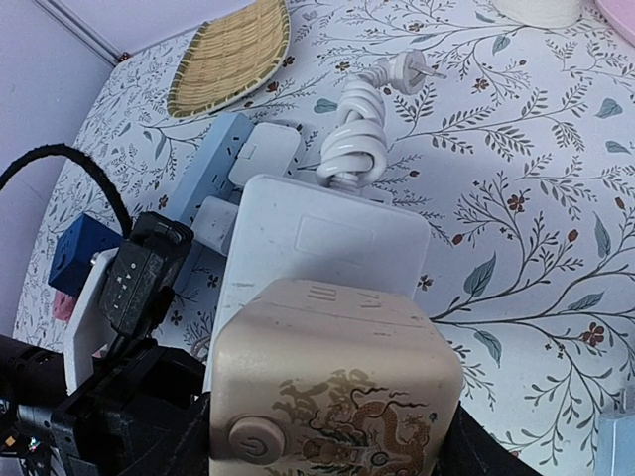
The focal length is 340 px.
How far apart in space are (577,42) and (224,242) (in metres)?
0.378

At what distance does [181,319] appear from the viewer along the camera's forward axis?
0.289 meters

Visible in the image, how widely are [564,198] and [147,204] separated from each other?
411 mm

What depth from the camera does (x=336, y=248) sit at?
0.440 feet

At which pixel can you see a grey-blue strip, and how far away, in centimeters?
(214,164), 28.2 centimeters

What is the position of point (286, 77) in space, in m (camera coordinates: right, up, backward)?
(-0.036, 0.172, -0.339)

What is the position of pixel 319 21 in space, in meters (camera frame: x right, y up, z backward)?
(0.001, 0.262, -0.355)

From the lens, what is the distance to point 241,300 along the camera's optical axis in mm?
135

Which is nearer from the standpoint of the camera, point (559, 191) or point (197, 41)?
point (559, 191)

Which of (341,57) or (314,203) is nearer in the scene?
(314,203)

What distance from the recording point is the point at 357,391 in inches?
2.60

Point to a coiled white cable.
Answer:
(357, 118)

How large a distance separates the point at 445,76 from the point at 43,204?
0.753 m

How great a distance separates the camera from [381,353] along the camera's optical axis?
0.224ft

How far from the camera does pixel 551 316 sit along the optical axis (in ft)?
0.583

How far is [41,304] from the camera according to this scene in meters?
0.420

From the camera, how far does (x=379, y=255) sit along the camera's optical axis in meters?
0.134

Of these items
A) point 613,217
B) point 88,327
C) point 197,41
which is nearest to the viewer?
point 88,327

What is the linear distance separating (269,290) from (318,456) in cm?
5.3
